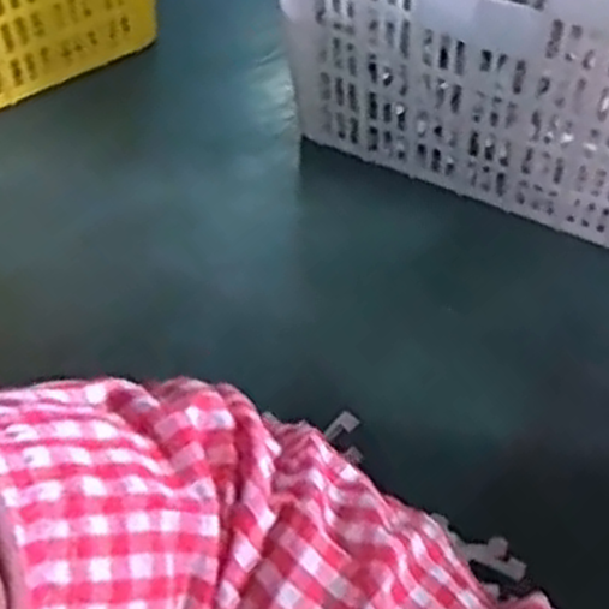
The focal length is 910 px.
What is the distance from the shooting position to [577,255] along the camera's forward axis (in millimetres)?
1063

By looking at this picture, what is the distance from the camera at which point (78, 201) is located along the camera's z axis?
44.42 inches

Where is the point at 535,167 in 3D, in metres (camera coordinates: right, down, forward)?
(0.262, -0.155, 1.001)

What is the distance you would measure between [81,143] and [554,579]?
0.761 m

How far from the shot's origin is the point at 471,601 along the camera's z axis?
1.006ft

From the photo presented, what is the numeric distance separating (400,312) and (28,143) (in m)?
0.505

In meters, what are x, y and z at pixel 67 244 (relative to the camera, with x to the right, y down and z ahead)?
(-0.268, -0.074, 1.105)

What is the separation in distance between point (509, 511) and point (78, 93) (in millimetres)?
749

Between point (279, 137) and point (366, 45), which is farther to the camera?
point (279, 137)

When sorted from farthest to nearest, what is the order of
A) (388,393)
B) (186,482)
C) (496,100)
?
1. (388,393)
2. (496,100)
3. (186,482)

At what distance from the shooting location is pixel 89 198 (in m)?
1.126

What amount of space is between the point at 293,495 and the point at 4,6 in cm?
92.1

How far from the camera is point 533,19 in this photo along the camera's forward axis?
2.743ft

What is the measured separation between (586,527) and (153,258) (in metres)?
0.585

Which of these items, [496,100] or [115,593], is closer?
[115,593]

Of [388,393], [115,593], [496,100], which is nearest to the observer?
[115,593]

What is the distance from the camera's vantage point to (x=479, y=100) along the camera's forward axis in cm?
96.1

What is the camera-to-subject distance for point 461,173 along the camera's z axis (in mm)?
1077

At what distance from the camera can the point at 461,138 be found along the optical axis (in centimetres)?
102.5

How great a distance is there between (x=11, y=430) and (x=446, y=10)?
0.722m

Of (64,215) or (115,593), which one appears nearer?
(115,593)

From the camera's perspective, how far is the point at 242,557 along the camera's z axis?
29.4 centimetres

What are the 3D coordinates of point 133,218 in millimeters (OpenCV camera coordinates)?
(-197, -105, 1113)
